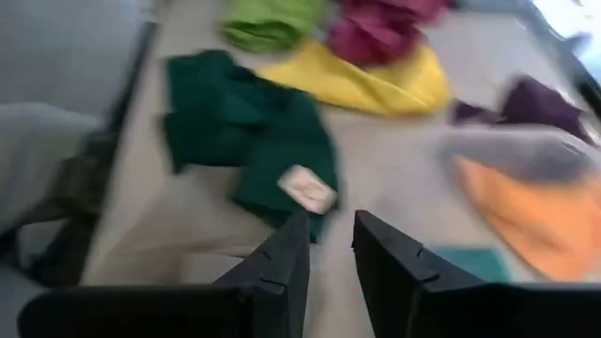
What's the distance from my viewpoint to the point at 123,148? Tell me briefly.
Approximately 0.359 m.
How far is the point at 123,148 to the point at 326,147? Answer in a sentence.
They're about 0.240 m apart.
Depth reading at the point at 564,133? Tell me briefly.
Roughly 0.338 m from the viewpoint.
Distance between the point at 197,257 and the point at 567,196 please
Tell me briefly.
Roughly 0.419 m.
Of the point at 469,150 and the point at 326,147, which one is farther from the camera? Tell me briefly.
Looks like the point at 469,150.
